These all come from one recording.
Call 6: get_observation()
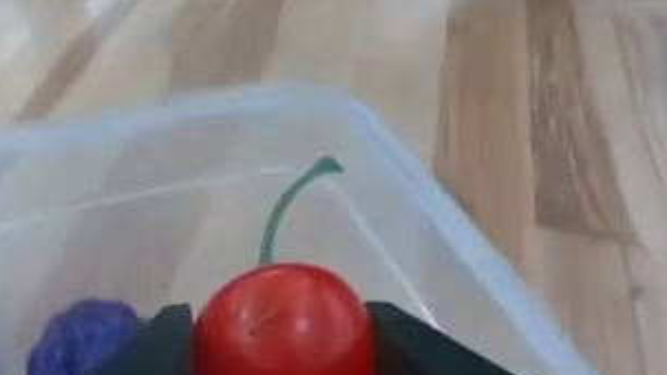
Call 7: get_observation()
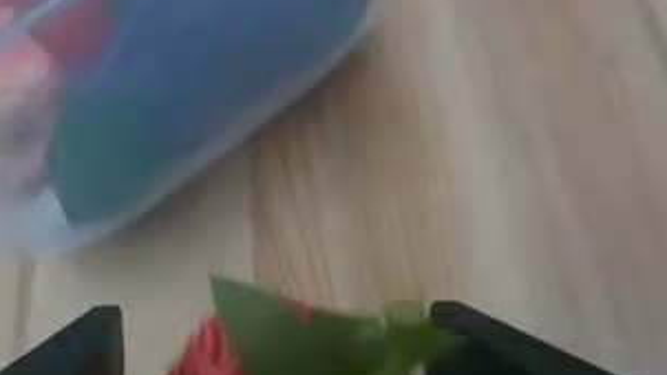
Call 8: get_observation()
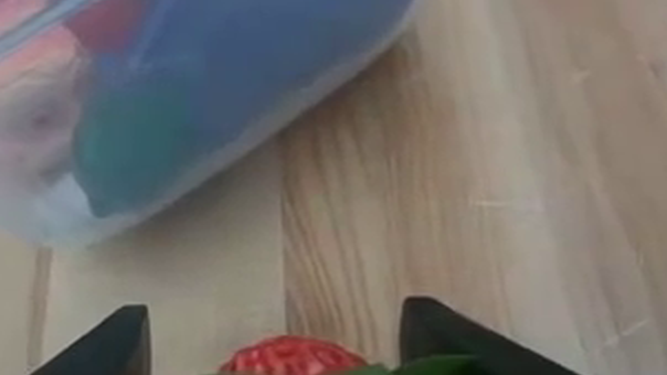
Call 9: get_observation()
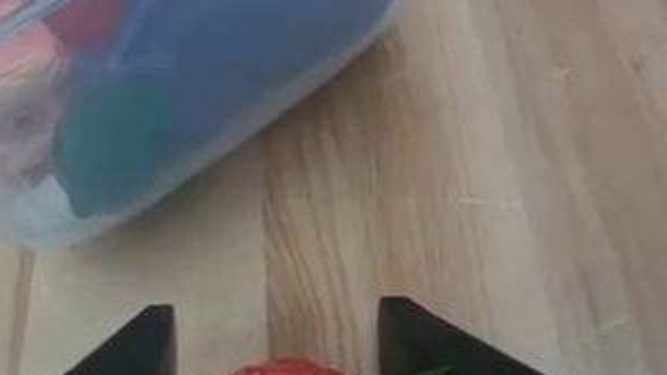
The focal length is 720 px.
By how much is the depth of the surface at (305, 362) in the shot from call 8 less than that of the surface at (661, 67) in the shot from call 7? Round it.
0.04m
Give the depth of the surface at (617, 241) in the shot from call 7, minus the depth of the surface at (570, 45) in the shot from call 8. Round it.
-0.02m
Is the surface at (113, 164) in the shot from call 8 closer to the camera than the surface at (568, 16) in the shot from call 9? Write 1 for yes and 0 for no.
1
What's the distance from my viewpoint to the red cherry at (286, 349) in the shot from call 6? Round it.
around 0.09m
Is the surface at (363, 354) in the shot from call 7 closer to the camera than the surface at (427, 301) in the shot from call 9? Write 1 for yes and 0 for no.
1
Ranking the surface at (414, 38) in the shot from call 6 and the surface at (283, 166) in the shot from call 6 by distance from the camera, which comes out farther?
the surface at (414, 38) in the shot from call 6
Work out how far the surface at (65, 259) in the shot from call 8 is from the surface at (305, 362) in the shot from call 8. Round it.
around 0.06m
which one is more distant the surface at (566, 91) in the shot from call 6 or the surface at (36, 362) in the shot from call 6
the surface at (566, 91) in the shot from call 6
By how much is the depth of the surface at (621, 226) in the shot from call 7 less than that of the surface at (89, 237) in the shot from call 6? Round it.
0.08m
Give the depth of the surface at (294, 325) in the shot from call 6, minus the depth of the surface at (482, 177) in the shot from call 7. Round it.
-0.03m
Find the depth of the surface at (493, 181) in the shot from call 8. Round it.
around 0.12m
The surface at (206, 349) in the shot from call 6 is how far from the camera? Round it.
around 0.10m
